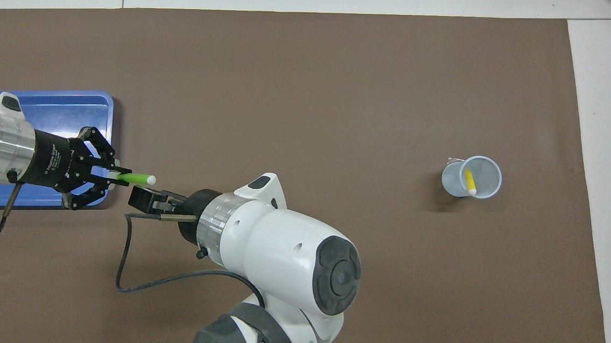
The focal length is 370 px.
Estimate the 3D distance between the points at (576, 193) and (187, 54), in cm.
100.7
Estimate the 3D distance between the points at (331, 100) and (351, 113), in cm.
5.7
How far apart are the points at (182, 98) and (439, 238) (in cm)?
69.9
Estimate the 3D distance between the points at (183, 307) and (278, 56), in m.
0.636
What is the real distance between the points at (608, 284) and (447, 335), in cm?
39.7
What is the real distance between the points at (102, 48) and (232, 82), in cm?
33.4
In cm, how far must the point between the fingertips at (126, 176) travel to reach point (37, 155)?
17.5
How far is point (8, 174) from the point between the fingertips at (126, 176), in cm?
20.6
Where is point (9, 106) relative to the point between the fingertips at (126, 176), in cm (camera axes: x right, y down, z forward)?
-9.3, -10.5, -15.8
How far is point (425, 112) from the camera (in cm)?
90.1
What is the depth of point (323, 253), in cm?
33.1
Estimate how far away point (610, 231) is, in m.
0.860
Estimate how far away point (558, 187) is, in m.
0.881
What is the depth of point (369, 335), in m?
0.825
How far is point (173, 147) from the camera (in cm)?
88.3
